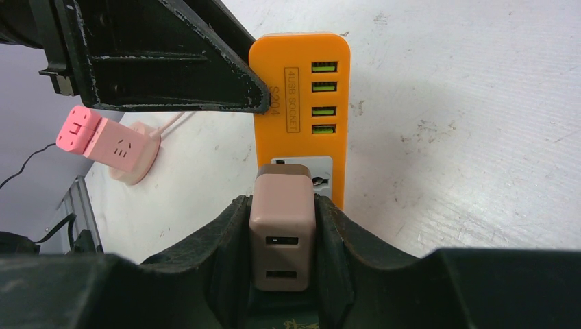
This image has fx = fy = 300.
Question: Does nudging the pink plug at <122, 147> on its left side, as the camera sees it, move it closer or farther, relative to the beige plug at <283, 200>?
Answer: closer

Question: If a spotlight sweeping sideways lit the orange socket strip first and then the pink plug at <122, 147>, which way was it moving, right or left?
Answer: left

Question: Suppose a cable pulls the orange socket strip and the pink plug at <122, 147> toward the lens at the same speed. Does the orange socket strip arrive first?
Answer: yes

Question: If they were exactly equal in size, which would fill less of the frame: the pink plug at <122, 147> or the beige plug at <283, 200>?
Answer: the pink plug

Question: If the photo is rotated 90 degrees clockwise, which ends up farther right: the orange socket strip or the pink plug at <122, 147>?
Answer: the orange socket strip

